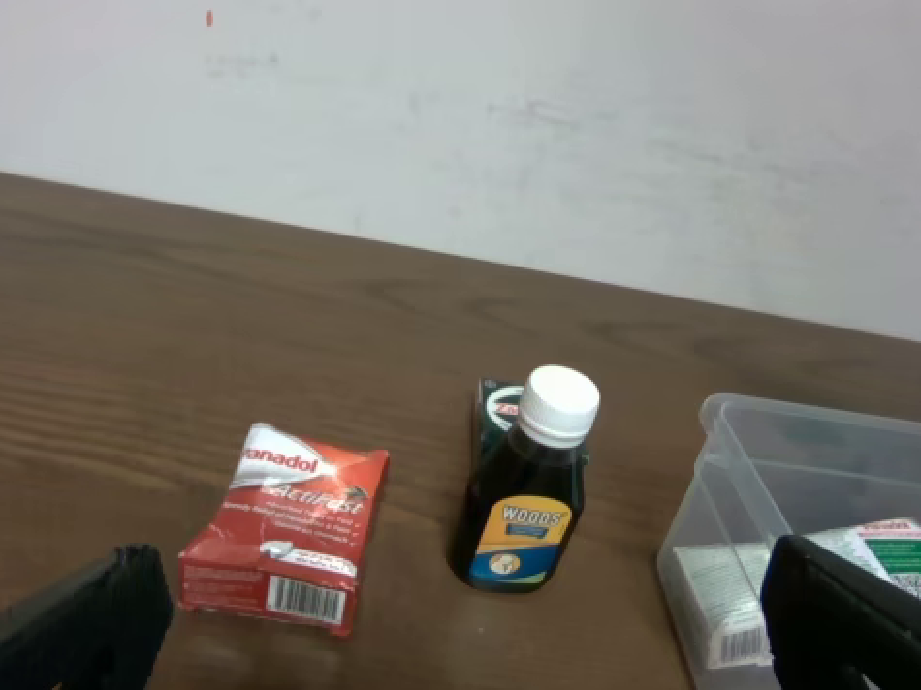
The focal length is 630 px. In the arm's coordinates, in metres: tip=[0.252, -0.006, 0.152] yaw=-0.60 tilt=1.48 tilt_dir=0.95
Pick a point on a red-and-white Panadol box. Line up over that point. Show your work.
Red-and-white Panadol box: pixel (272, 561)
Spot straight below the gripper: below the image
Offset right in the image ≈ -0.041 m
Offset up in the image ≈ 0.103 m
Image right, in the arm's axes = (cos(yaw), sin(yaw)) = (cos(-0.60), sin(-0.60)) = (0.825, -0.565)
Image up, in the arm's axes = (-sin(yaw), cos(yaw)) = (0.565, 0.825)
Move = offset right × image right + offset up × image up = -0.041 × (0.825, -0.565) + 0.103 × (0.565, 0.825) = (0.024, 0.108) m
New position = tip + move = (0.252, -0.006) + (0.024, 0.108) = (0.276, 0.102) m
Distance to move = √(0.024² + 0.108²) = 0.111 m
Already lined up (within 0.02 m)? 0.111 ≥ 0.02, so no
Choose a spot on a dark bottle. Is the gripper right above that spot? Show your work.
Dark bottle: pixel (526, 485)
Spot straight below the gripper: below the image
Offset right in the image ≈ 0.054 m
Offset up in the image ≈ 0.128 m
Image right, in the arm's axes = (cos(yaw), sin(yaw)) = (cos(-0.60), sin(-0.60)) = (0.825, -0.565)
Image up, in the arm's axes = (-sin(yaw), cos(yaw)) = (0.565, 0.825)
Move = offset right × image right + offset up × image up = 0.054 × (0.825, -0.565) + 0.128 × (0.565, 0.825) = (0.117, 0.075) m
New position = tip + move = (0.252, -0.006) + (0.117, 0.075) = (0.369, 0.069) m
Distance to move = √(0.117² + 0.075²) = 0.139 m
Lined up (within 0.02 m)? 0.139 ≥ 0.02, so no
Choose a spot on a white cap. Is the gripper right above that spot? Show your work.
White cap: pixel (559, 400)
Spot straight below the gripper: below the image
Offset right in the image ≈ 0.056 m
Offset up in the image ≈ 0.135 m
Image right, in the arm's axes = (cos(yaw), sin(yaw)) = (cos(-0.60), sin(-0.60)) = (0.825, -0.565)
Image up, in the arm's axes = (-sin(yaw), cos(yaw)) = (0.565, 0.825)
Move = offset right × image right + offset up × image up = 0.056 × (0.825, -0.565) + 0.135 × (0.565, 0.825) = (0.122, 0.080) m
New position = tip + move = (0.252, -0.006) + (0.122, 0.080) = (0.374, 0.074) m
Distance to move = √(0.122² + 0.080²) = 0.146 m
Lined up (within 0.02 m)? 0.146 ≥ 0.02, so no
